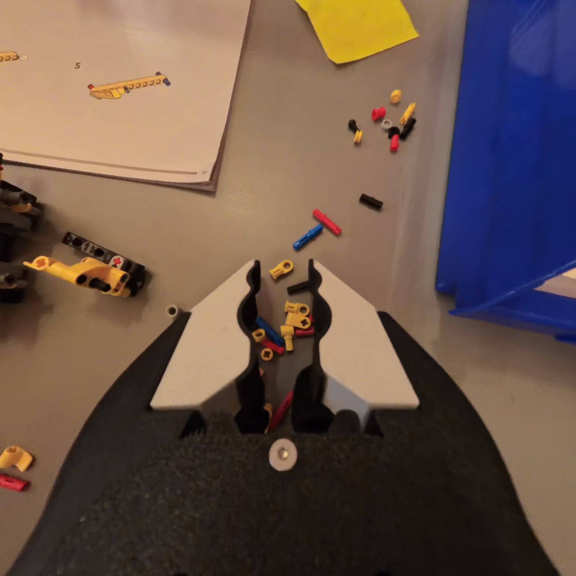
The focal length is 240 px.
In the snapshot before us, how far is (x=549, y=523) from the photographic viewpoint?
0.469 feet

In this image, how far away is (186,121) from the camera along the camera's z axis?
17.8 centimetres

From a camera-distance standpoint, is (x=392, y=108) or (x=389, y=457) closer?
(x=389, y=457)

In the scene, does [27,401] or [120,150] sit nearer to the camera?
[27,401]

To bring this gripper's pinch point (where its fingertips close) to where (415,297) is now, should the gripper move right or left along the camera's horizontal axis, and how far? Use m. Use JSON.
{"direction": "right", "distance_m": 0.087}

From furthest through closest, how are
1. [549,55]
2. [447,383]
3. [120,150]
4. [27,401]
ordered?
[120,150] > [27,401] > [549,55] > [447,383]

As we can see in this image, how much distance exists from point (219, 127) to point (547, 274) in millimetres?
203

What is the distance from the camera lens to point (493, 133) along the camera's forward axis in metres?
0.131

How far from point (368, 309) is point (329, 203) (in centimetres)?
10.3

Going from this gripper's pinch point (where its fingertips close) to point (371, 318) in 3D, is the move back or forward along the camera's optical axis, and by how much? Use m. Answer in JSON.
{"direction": "back", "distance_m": 0.061}

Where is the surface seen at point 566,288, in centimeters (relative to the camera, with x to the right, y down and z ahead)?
(13.1, 0.0, 11.4)

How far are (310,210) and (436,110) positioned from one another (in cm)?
12.8

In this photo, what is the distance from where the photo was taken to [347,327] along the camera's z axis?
87 millimetres

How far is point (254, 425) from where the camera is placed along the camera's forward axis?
144mm

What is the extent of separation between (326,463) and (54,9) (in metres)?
0.346

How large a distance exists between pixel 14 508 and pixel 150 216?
188 millimetres

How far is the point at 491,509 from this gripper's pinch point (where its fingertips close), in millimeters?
127

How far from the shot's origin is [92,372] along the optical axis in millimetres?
151

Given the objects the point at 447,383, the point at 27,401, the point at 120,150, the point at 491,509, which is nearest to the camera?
the point at 491,509

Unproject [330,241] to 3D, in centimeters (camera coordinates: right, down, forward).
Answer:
(3.0, -3.3, 16.8)

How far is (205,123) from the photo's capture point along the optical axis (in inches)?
7.00

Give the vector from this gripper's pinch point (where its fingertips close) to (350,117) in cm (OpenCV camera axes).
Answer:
(4.8, -11.4, 3.1)

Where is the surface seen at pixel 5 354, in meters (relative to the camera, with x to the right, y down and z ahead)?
(-0.177, 0.041, 0.151)

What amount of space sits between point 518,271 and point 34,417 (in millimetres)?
263

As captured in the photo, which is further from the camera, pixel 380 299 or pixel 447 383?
pixel 380 299

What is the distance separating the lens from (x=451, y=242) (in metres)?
0.153

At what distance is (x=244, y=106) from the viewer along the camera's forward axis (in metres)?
0.183
